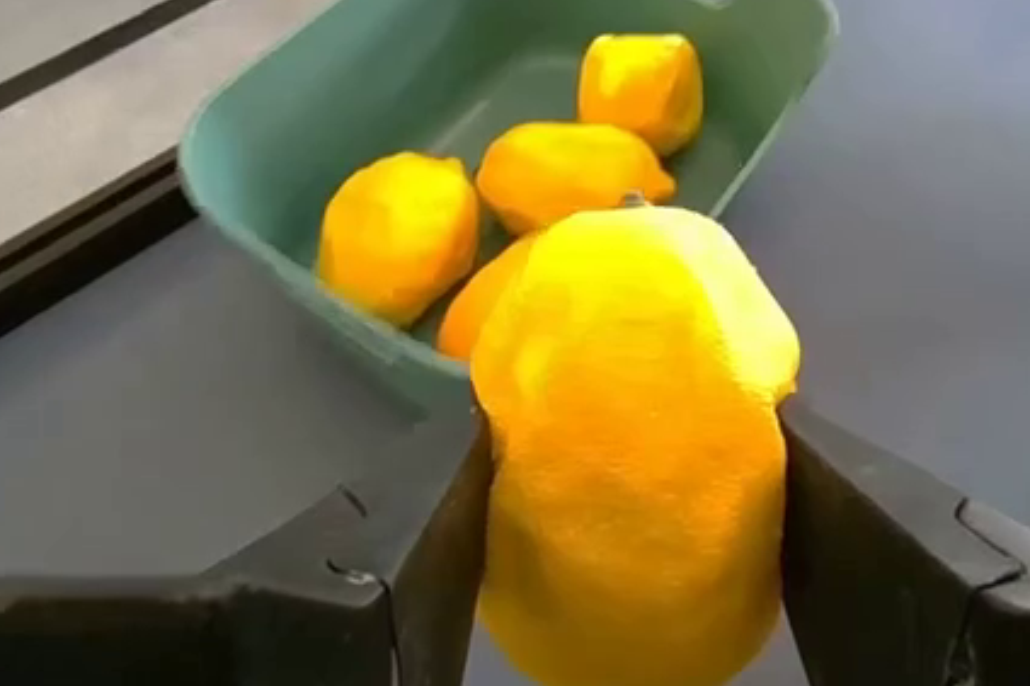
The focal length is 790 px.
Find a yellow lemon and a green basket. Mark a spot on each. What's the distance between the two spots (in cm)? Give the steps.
Yellow lemon: at (641, 78), depth ≈ 29.1 cm
Green basket: at (437, 61), depth ≈ 31.9 cm
Offset across the image ≈ 8.1 cm
Depth offset = 31.9 − 29.1 = 2.8 cm
Straight-line distance = √(offset across the image² + depth offset²) = √(8.1² + 2.8²) = 8.6 cm
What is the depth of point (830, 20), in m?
0.271
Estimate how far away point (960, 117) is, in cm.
36.0
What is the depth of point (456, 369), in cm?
20.1
